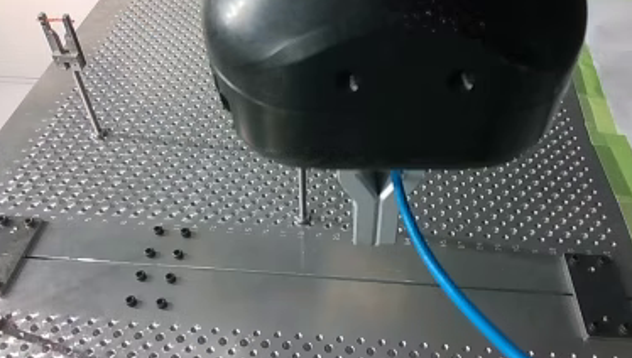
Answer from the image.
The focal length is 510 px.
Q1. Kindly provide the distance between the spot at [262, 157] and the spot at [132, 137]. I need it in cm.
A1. 17.7

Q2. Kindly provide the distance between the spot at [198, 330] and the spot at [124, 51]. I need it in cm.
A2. 52.1

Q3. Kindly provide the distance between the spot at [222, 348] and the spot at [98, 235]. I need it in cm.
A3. 20.3

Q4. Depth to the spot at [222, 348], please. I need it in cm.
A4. 48.0

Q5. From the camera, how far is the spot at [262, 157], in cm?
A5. 66.4

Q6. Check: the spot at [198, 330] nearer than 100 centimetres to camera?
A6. yes

